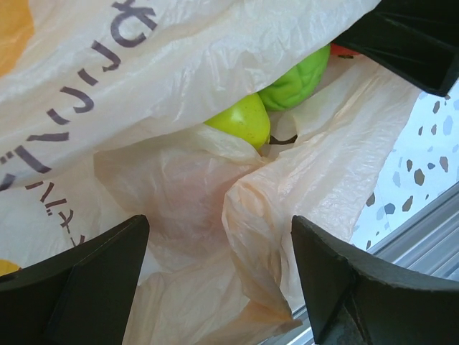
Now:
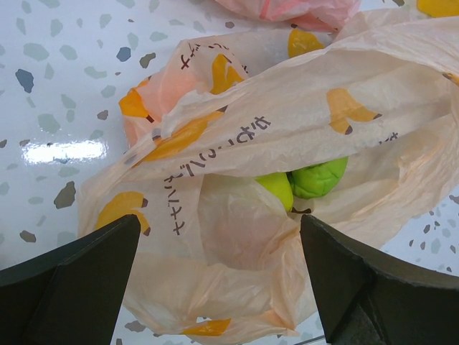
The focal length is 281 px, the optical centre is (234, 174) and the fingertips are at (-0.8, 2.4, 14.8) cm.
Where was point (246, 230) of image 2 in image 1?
[202, 203]
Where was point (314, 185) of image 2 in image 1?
[293, 90]
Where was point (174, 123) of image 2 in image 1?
out of view
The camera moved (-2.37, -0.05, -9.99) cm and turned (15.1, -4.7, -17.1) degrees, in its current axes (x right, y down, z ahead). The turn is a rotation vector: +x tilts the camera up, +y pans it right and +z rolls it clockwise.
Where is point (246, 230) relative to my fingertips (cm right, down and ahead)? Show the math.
Match in image 1: (202, 203)
Lens distortion: small
Without the rotation = (202, 203) rotated by (-15.1, 4.7, 17.1) degrees = (205, 272)
Shift in y = 272 - 230 = 42 px
Pixels from centre = 272 - 174 = 98 px
Depth = (focal length * move down - pixels from centre * move ahead) / shift = (281 * (-0.05) - 98 * (-9.99)) / 42 = (-14.05 - (-979.02)) / 42 = 964.97 / 42 = 23.0 cm
Right of the camera = (x - centre x) * depth / focal length = (246 - 234) * 23.0 / 281 = 1.0 cm
Down from the camera = (y - centre y) * depth / focal length = (230 - 174) * 23.0 / 281 = 4.6 cm
From the fingertips = (right, down, depth) - fingertips = (1.0, 4.6, 23.0) - (-0.8, 2.4, 14.8) = (1.8, 2.2, 8.2) cm
If I closed now, would that point be between the fingertips? no
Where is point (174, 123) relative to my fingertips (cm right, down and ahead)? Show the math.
Match in image 1: out of view, so can't triangulate
Estimated depth ≈ 14.2 cm
Right of the camera = (x - centre x) * depth / focal length = (174 - 234) * 14.2 / 281 = -3.0 cm
Down from the camera = (y - centre y) * depth / focal length = (123 - 174) * 14.2 / 281 = -2.6 cm
From the fingertips = (right, down, depth) - fingertips = (-3.0, -2.6, 14.2) - (-0.8, 2.4, 14.8) = (-2.2, -5.0, -0.6) cm
If I closed now, would that point be between the fingertips? no
